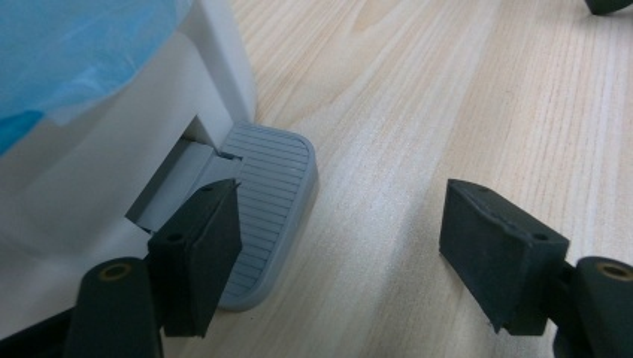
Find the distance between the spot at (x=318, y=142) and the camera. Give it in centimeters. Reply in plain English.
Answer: The camera is 14.0cm from the spot at (x=318, y=142).
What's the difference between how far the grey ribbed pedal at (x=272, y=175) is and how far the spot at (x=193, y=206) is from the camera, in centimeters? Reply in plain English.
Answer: The grey ribbed pedal at (x=272, y=175) is 4.4cm farther back.
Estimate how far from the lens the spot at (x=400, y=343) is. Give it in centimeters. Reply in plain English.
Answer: 9.4cm or so.
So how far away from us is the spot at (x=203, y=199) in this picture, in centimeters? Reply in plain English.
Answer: Roughly 8.1cm.
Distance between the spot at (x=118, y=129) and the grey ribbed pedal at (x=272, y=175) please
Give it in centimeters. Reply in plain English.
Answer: It's about 5.4cm.
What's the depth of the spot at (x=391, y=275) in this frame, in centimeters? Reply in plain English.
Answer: It's about 10.5cm away.
